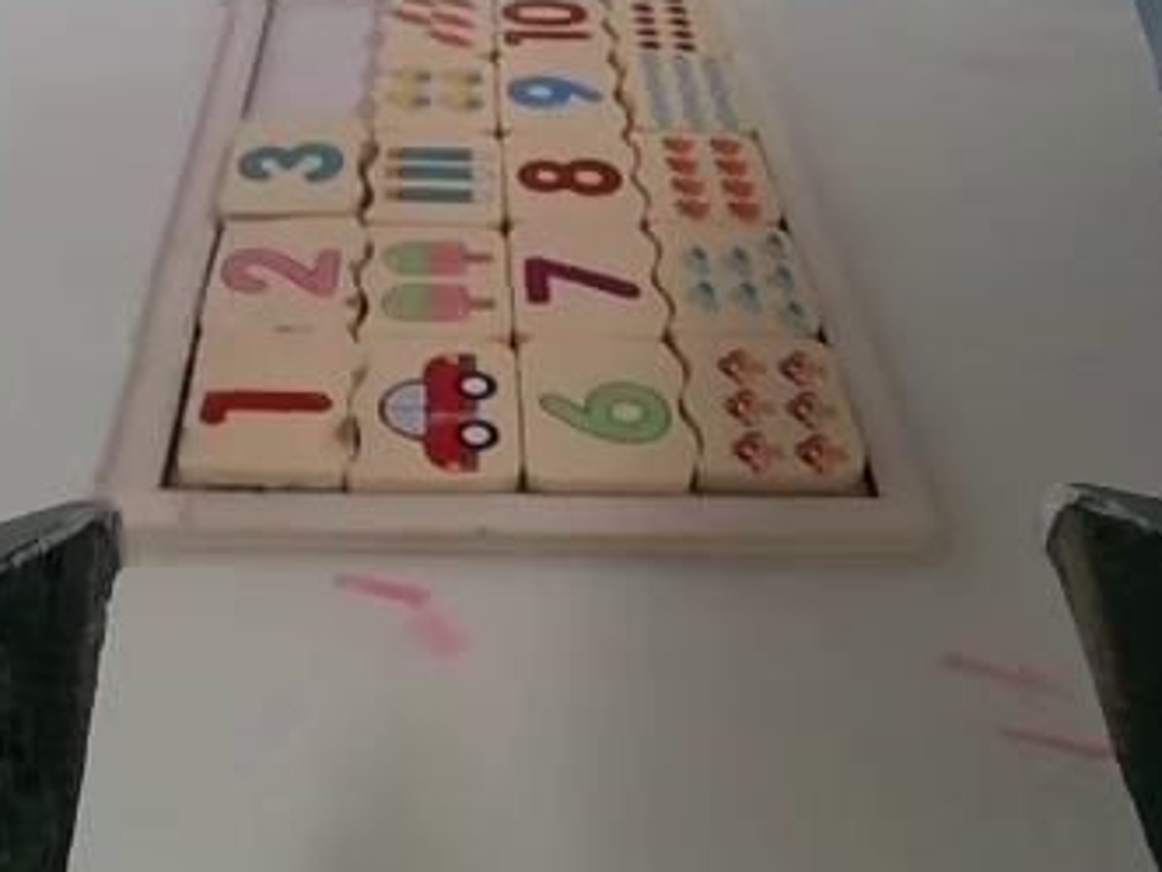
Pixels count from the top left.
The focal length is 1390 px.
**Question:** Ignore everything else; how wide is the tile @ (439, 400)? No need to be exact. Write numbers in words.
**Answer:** three centimetres

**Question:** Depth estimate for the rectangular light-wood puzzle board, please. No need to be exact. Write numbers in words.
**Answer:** twenty-six centimetres

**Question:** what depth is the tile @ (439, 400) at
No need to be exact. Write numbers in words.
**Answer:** twenty-three centimetres

